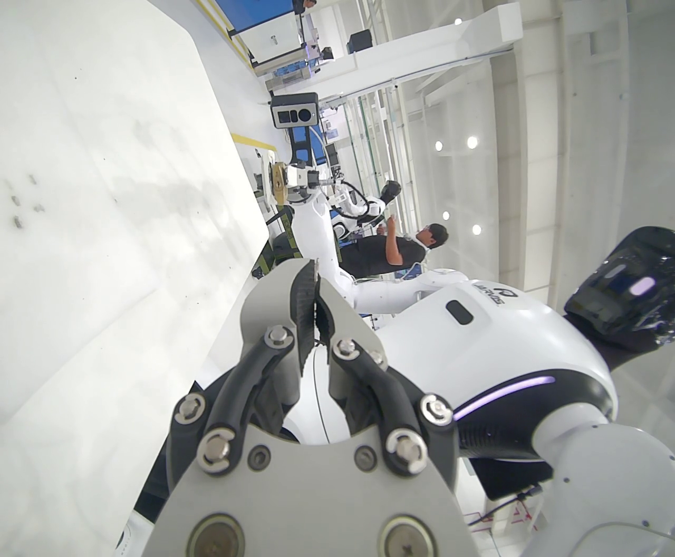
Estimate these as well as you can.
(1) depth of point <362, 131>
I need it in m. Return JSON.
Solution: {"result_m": 5.247}
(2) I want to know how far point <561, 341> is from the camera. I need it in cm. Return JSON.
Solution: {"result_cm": 32.4}
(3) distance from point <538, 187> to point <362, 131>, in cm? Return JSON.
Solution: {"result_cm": 344.5}
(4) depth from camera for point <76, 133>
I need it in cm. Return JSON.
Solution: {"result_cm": 25.0}
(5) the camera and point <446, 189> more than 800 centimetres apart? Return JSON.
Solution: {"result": false}
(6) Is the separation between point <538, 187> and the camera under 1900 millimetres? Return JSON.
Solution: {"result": false}
